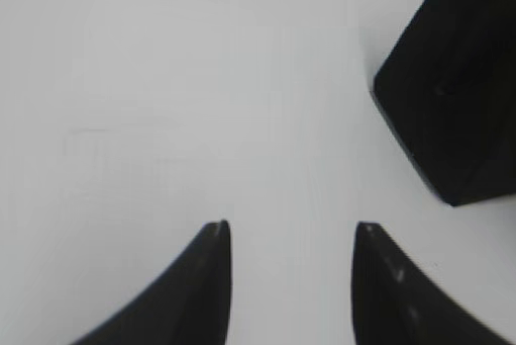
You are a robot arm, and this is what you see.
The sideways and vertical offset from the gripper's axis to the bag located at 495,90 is 138 millimeters right and 24 millimeters down.
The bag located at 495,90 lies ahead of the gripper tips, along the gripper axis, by 224 millimeters.
